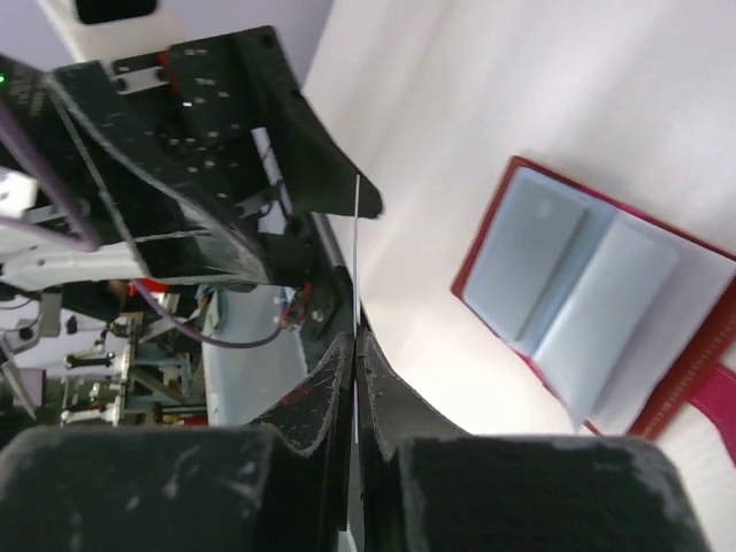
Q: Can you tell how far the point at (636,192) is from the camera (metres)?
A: 0.223
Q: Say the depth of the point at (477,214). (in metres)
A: 0.320
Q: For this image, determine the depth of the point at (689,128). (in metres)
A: 0.205
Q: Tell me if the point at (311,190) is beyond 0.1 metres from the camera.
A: yes
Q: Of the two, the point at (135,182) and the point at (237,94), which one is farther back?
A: point at (237,94)
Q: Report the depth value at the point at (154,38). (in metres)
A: 0.230
